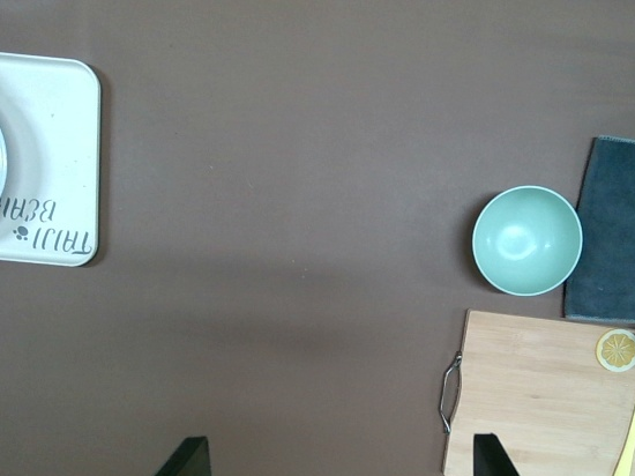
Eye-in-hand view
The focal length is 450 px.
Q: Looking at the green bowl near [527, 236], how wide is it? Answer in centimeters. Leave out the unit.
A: 13.1
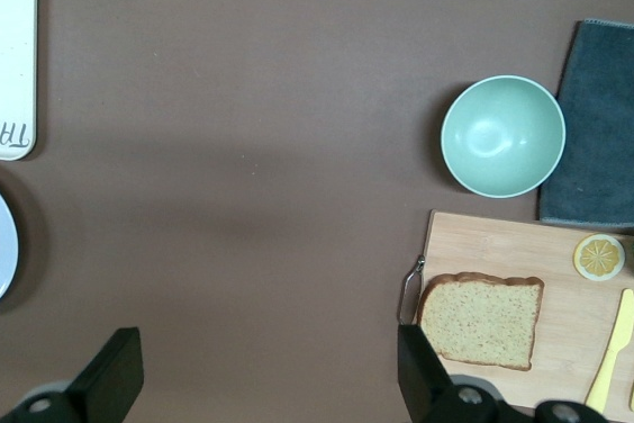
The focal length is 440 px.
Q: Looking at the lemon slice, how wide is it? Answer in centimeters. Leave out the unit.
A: 6.0
